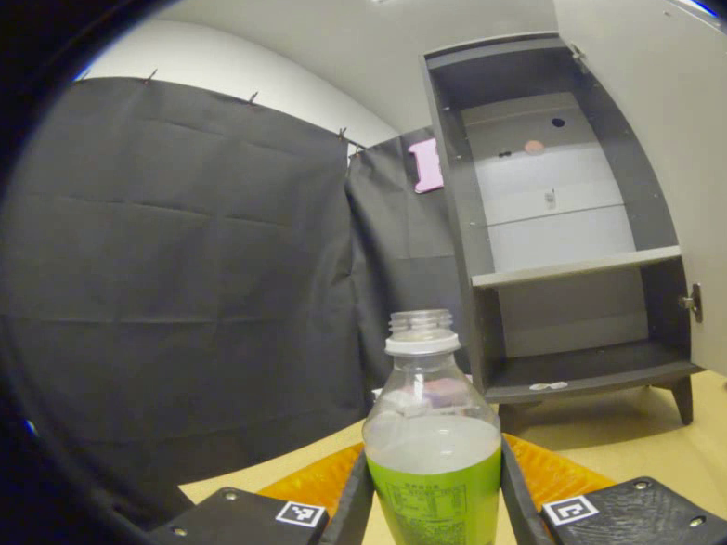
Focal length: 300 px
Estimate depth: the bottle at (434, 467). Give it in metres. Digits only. 0.087
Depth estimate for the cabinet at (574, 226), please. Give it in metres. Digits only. 0.558
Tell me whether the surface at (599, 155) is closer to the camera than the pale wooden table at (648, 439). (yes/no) no
